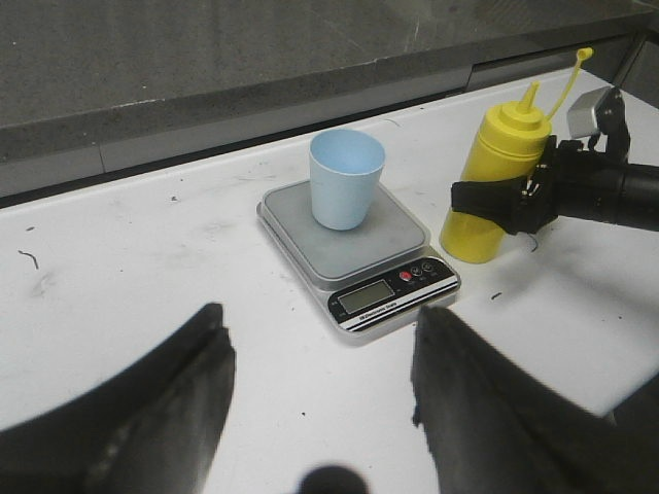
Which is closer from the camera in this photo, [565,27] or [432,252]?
[432,252]

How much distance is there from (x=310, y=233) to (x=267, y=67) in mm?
254

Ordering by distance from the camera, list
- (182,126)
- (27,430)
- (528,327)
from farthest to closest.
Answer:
1. (182,126)
2. (528,327)
3. (27,430)

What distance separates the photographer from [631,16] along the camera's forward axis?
95.8cm

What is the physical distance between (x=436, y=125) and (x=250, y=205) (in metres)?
0.338

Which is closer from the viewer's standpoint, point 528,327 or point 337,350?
point 337,350

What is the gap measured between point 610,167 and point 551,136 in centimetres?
6.7

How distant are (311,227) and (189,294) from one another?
13.6 centimetres

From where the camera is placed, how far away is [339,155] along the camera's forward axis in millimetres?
519

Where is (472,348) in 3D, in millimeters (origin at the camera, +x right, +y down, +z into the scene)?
(26, 23, 92)

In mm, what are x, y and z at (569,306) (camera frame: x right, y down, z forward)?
(246, 85, 523)

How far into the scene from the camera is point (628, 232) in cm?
62.5

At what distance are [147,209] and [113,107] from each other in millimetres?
114

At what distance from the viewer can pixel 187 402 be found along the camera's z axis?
8.7cm

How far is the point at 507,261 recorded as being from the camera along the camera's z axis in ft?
1.847

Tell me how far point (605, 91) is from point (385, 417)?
31.5 centimetres

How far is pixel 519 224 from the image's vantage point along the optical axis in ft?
1.462

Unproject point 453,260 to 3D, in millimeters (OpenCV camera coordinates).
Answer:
(136, 41, 557)

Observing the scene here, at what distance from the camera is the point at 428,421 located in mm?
105

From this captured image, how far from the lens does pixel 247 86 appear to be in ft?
1.999

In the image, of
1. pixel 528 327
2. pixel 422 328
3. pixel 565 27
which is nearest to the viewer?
pixel 422 328

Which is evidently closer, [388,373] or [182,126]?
[388,373]

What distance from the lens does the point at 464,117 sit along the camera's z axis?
0.797m
